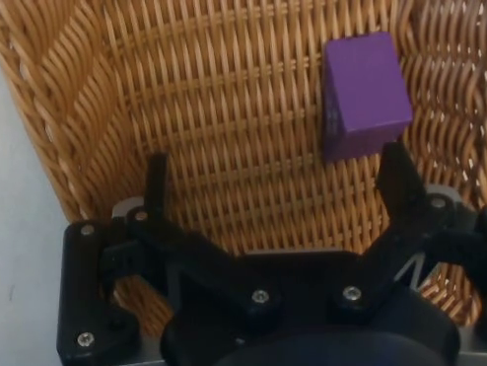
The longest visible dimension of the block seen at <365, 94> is 2.3 in.
